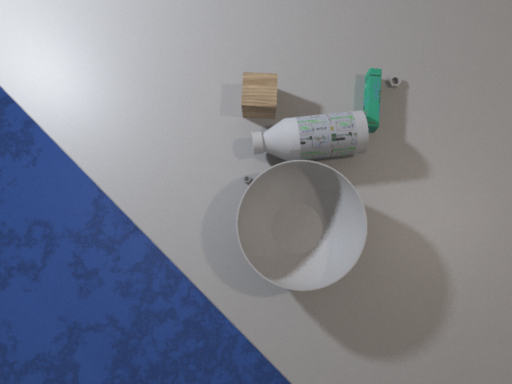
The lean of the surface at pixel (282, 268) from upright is 46 degrees.
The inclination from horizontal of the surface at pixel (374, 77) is 0 degrees.
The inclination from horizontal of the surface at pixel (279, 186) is 46 degrees.
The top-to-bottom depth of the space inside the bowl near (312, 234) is 6.9 centimeters.
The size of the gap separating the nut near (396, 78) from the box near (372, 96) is 1.6 centimeters.
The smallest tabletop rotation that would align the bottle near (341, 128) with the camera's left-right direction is 6 degrees.
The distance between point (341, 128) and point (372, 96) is 8.3 centimeters.
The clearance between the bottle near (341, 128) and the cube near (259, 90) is 1.5 centimeters.
